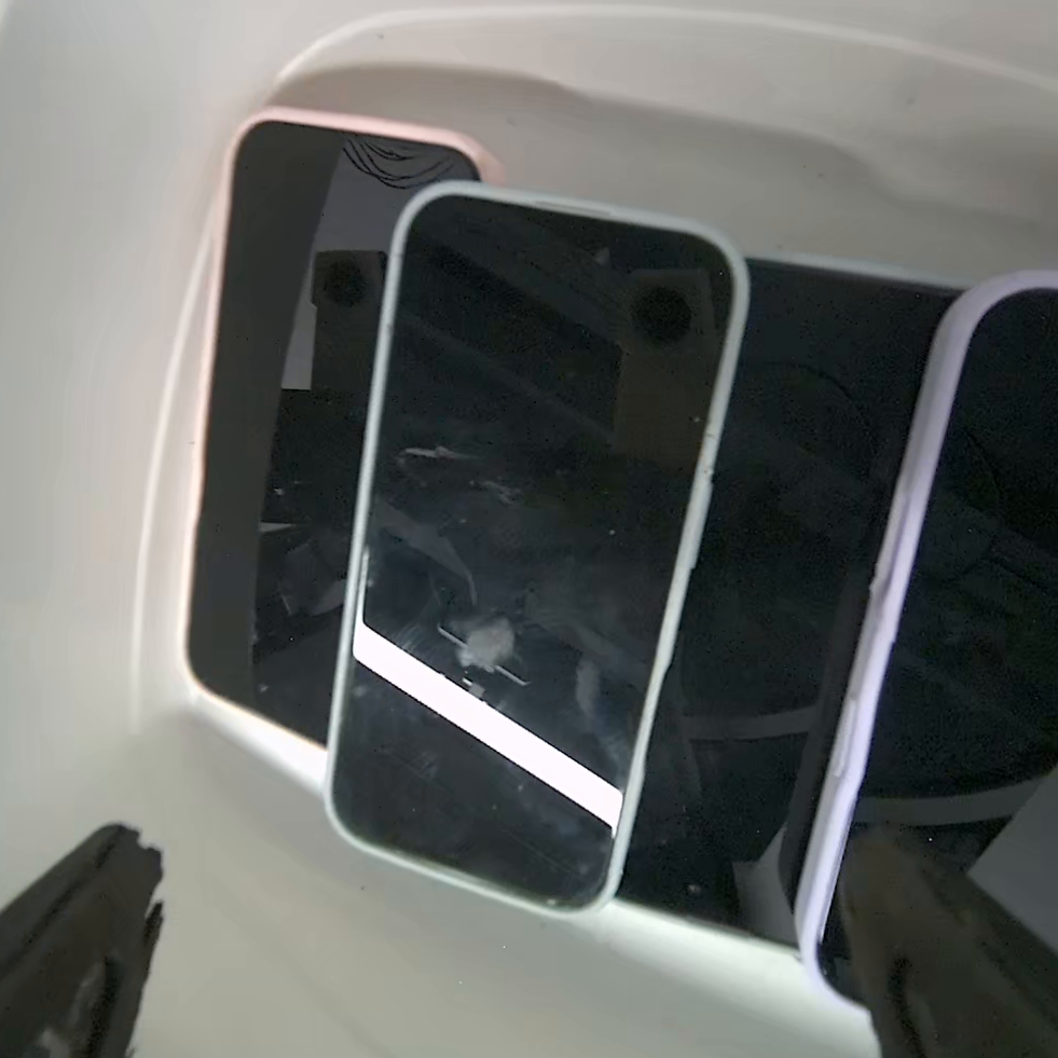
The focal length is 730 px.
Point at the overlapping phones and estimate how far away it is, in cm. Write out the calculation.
Pixel: (530, 532)
Opposite edges: (465, 881), (582, 206)
Span in pixels = sqrt((582 - 465)^2 + (881 - 206)^2) = 685 px
Real span ≈ 14.6 cm
Distance from the camera = focal length * real span / span in pixels = 730 * 14.6 / 685 = 15.6 cm
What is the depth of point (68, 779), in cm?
21.1
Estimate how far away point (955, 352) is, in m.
0.139
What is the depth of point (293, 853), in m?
0.242
